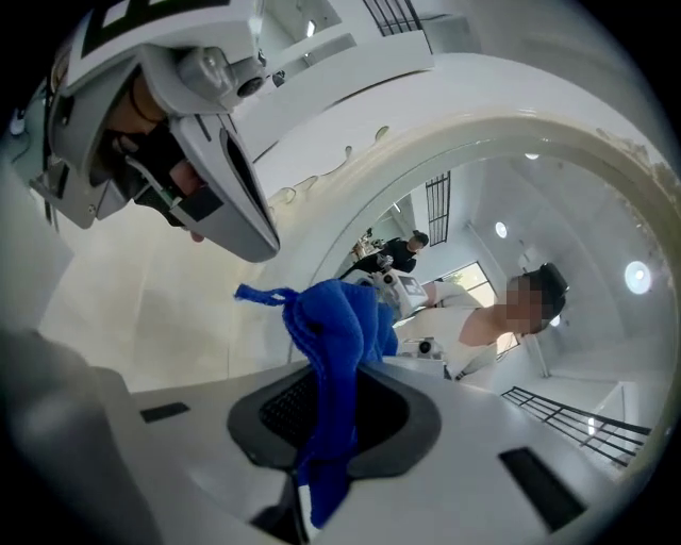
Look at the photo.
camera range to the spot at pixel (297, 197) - 217 mm
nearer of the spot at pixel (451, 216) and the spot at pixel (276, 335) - the spot at pixel (276, 335)
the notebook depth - not in frame
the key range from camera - no key visible
